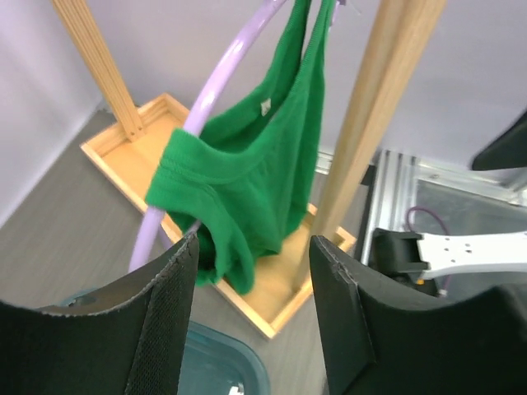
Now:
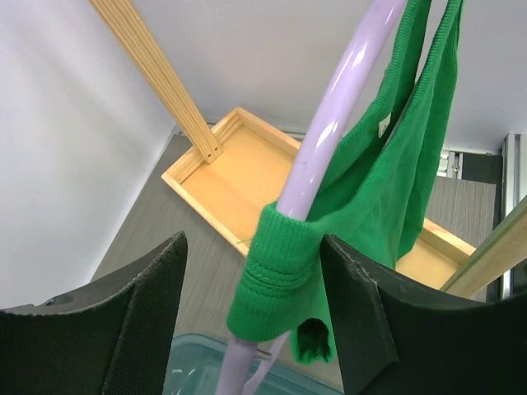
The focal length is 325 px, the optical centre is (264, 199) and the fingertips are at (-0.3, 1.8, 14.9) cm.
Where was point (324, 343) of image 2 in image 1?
[214, 266]
